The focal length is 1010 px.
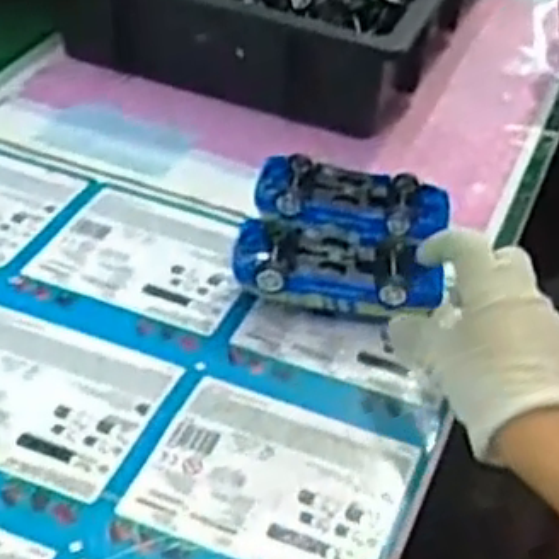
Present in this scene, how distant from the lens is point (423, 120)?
0.846 m

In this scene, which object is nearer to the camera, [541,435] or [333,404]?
[541,435]

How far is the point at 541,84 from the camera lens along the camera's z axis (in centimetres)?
89.5

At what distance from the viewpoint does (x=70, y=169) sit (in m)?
0.757

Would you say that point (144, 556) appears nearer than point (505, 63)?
Yes

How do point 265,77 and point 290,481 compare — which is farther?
point 265,77

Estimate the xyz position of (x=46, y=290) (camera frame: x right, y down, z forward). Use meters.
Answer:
(-0.146, 0.007, 0.648)

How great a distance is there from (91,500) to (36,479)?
33mm

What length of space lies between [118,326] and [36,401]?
7.7cm

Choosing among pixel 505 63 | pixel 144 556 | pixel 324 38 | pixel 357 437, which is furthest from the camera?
pixel 505 63

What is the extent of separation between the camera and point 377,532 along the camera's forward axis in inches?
20.32

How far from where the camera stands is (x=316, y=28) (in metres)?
0.779

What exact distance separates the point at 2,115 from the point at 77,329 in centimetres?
26.3

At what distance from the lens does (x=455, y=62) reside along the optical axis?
91.7 cm

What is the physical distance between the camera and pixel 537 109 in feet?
2.852

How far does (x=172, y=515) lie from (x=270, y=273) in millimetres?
169

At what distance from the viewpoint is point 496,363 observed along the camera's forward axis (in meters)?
0.552

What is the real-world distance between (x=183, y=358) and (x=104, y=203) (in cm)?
16.6

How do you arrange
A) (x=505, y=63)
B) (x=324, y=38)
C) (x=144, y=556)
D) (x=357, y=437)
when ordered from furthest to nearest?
(x=505, y=63) > (x=324, y=38) > (x=357, y=437) > (x=144, y=556)

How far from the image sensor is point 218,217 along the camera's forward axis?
0.724 m

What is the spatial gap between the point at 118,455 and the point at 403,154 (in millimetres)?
374

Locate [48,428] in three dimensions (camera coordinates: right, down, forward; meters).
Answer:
(-0.127, 0.082, 0.561)

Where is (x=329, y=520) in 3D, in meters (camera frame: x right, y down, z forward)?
(0.026, 0.126, 0.522)
